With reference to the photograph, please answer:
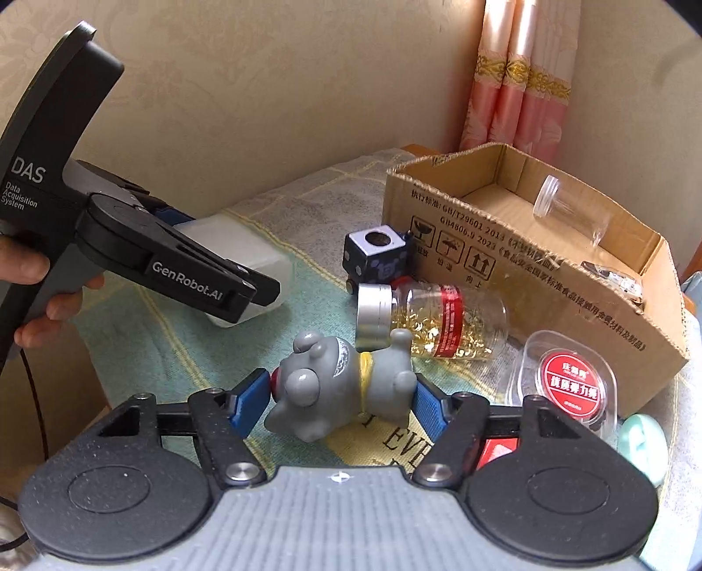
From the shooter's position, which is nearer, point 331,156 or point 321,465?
point 321,465

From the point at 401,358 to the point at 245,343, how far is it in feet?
0.363

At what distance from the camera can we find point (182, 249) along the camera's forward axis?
12.6 cm

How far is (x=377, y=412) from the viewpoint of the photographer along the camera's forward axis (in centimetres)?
13.7

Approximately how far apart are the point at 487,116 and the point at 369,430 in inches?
26.82

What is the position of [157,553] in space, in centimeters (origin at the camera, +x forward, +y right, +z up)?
(3.0, -2.6, -3.6)

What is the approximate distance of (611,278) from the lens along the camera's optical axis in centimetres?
23.9

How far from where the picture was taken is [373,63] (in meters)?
0.380

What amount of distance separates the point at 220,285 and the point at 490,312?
0.148m

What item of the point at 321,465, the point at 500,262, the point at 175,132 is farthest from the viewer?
the point at 175,132

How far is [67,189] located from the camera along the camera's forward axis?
0.086 m

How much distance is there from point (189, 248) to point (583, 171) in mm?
1385

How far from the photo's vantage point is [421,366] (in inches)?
7.89

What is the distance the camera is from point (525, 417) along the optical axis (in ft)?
0.229

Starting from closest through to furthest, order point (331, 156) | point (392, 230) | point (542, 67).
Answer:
point (392, 230) < point (331, 156) < point (542, 67)

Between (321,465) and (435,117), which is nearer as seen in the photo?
(321,465)

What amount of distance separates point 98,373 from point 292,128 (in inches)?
13.07

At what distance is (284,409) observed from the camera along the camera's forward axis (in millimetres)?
131

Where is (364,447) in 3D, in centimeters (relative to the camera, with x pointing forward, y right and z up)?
(16.2, 1.4, -7.8)

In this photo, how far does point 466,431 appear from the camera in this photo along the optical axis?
69mm

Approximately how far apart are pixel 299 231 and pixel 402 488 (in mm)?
271

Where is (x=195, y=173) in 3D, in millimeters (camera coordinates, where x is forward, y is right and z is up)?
(293, -146, 129)

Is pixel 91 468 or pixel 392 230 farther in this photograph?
pixel 392 230
